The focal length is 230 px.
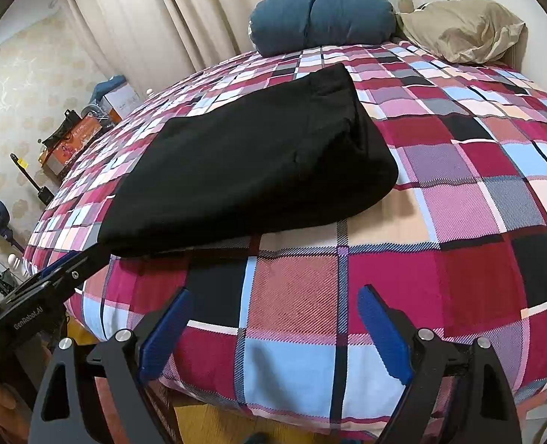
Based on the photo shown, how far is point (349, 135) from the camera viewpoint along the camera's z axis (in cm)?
12.4

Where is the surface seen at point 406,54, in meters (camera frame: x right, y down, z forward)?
(0.348, -0.443, 0.407)

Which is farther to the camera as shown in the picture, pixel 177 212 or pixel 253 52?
pixel 253 52

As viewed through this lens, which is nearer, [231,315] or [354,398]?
[354,398]

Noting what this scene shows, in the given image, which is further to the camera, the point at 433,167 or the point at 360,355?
the point at 433,167

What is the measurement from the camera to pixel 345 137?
12.3cm

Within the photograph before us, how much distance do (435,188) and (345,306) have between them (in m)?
0.123

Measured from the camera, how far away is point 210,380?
0.134 m

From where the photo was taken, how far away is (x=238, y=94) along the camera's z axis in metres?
0.478

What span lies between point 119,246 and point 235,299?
0.136 meters

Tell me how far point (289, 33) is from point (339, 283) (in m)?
0.827

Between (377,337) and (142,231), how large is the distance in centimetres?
18.9

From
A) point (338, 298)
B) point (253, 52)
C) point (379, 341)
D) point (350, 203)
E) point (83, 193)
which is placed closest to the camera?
point (379, 341)

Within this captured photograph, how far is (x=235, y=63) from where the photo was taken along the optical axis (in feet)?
2.823

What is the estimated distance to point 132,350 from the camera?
62 millimetres

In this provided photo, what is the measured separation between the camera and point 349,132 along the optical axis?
125 millimetres

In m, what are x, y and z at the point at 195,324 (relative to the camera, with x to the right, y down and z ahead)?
(-0.060, 0.079, 0.156)

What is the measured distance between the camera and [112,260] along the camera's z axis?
9.45 inches

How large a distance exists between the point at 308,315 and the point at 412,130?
22.4cm

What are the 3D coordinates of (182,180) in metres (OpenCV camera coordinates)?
(-0.081, -0.037, 0.193)

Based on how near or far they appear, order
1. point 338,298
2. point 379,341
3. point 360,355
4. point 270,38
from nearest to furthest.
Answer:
point 379,341
point 360,355
point 338,298
point 270,38

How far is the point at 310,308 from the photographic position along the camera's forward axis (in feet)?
0.448

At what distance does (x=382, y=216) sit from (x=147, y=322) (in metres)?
0.162
